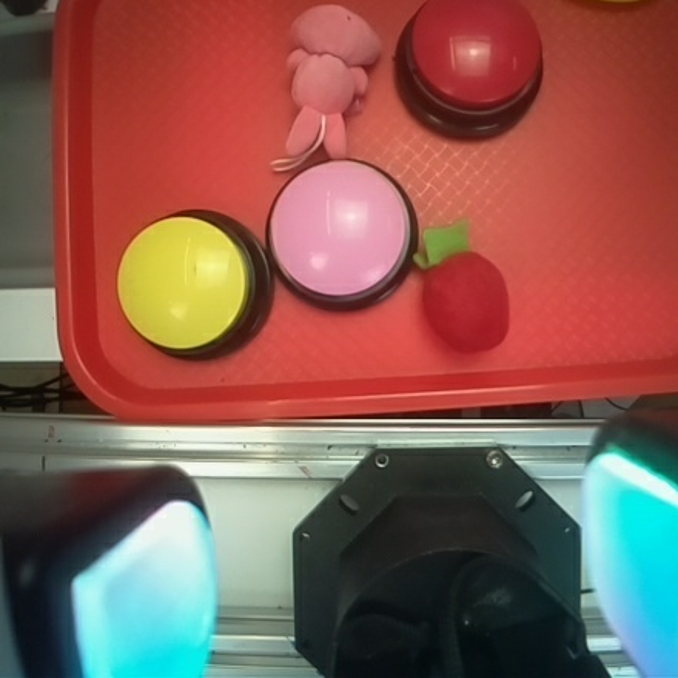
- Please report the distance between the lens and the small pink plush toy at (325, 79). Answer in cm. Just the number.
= 26.4
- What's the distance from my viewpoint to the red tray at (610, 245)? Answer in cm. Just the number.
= 29.8
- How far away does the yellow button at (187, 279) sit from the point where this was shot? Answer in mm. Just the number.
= 263
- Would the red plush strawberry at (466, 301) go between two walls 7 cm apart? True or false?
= True.
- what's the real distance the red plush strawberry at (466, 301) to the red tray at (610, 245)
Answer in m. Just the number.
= 0.103
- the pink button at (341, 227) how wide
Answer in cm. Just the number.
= 7.6
